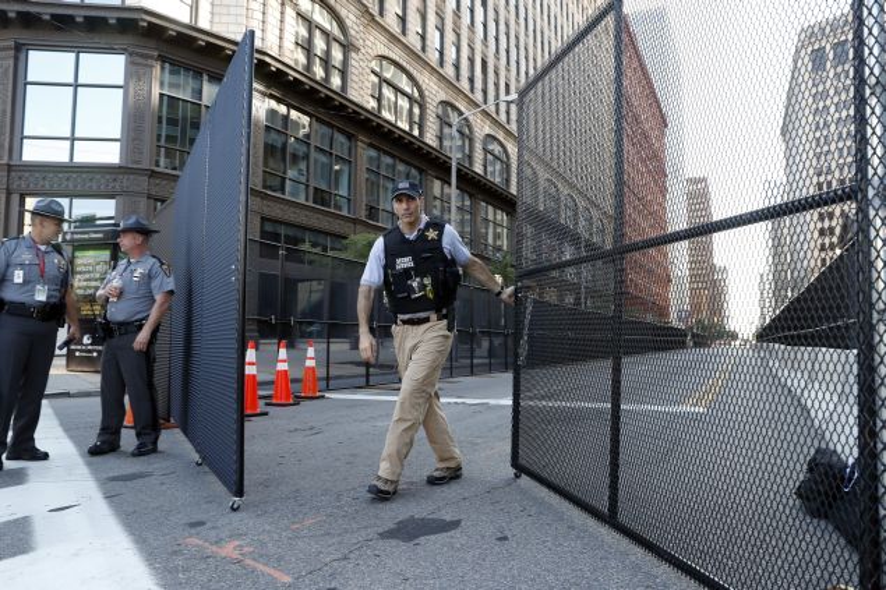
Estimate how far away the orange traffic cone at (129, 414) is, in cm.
666.0
